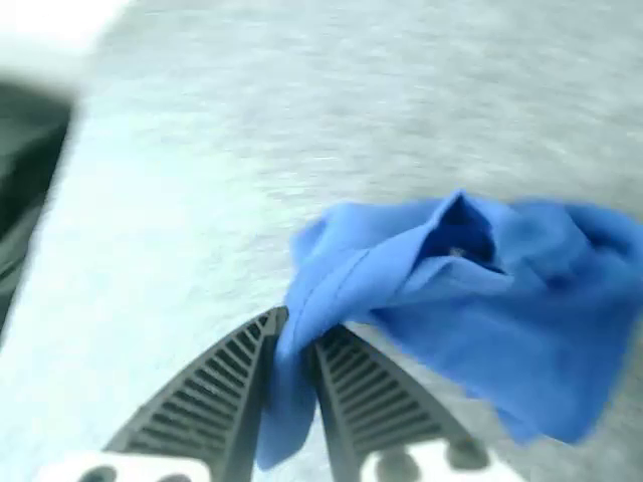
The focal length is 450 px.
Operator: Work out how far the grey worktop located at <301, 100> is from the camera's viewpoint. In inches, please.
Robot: That's 16.4 in.
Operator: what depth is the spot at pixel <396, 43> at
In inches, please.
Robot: The camera is 15.7 in from the spot at pixel <396, 43>.
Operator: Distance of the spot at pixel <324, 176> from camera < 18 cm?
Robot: Nope.
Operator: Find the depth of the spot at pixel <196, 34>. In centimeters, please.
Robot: Its depth is about 50.4 cm.
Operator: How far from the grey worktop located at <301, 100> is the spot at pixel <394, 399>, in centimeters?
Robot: It's about 36.2 cm.
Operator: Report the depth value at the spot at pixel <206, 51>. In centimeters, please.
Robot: Its depth is about 48.8 cm.
